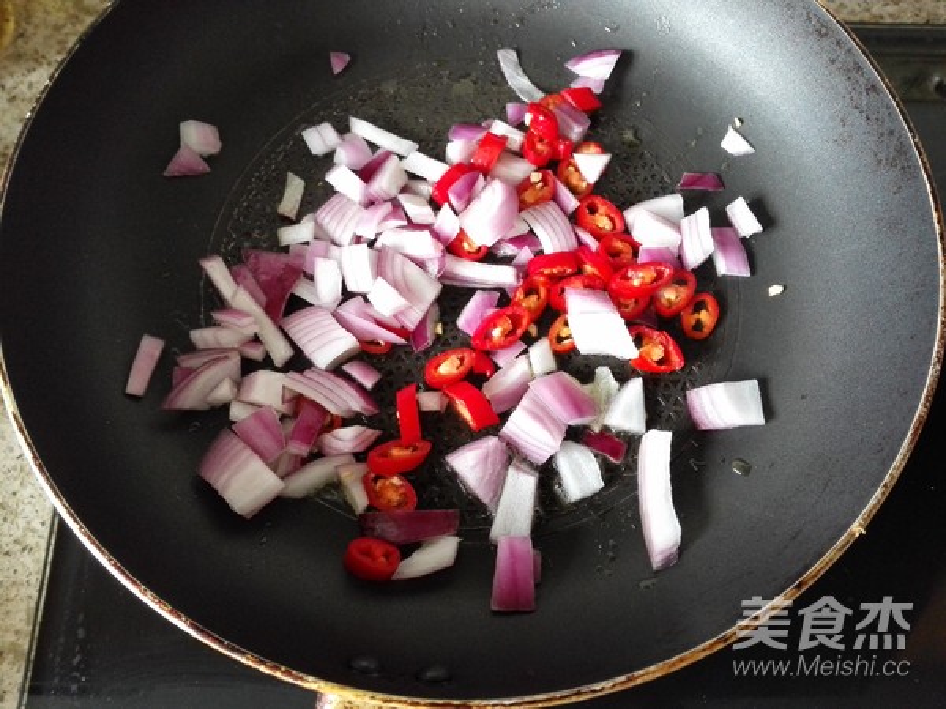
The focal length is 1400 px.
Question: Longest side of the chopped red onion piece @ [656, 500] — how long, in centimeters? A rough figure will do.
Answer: About 4 centimeters.

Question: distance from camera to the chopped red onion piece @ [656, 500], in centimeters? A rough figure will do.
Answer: About 36 centimeters.

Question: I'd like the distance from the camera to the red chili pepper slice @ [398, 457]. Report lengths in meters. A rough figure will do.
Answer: About 0.37 meters.

